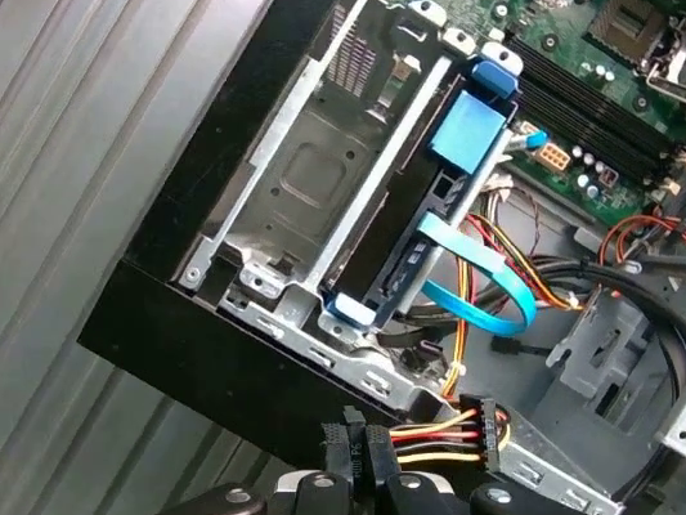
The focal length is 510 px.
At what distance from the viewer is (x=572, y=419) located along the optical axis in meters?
0.319

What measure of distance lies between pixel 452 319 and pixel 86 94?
0.937 ft

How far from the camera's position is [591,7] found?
342mm

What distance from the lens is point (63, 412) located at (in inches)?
13.97

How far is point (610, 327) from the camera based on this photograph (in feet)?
1.021

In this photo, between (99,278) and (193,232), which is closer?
(193,232)

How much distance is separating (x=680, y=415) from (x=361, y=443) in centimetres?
14.4

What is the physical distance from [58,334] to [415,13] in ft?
1.030

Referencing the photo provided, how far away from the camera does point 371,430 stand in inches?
5.76

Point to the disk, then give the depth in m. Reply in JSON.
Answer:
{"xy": [397, 276], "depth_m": 0.207}

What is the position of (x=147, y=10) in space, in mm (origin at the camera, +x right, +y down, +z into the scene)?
(-135, -170, 342)

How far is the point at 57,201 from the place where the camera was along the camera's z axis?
1.137 feet

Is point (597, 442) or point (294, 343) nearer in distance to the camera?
point (294, 343)

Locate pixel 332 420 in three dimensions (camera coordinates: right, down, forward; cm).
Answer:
(-0.4, 6.0, 18.6)

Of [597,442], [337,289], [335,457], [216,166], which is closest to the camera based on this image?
[335,457]

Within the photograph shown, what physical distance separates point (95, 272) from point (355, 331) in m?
0.234

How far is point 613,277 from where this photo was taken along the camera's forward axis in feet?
0.991

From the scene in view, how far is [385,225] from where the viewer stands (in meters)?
0.204
